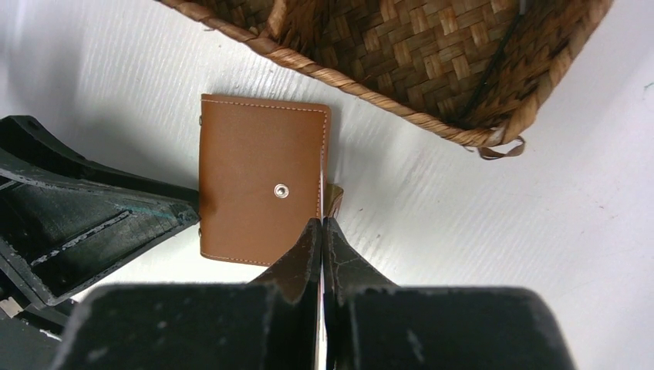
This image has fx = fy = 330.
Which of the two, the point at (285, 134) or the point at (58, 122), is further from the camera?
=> the point at (58, 122)
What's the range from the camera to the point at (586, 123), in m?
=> 0.180 m
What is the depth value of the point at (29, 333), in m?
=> 0.277 m
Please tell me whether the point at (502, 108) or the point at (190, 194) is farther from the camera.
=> the point at (190, 194)
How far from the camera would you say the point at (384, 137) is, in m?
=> 0.197 m
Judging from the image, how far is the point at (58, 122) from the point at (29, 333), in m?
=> 0.186 m
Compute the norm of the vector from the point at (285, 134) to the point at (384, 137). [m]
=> 0.058 m
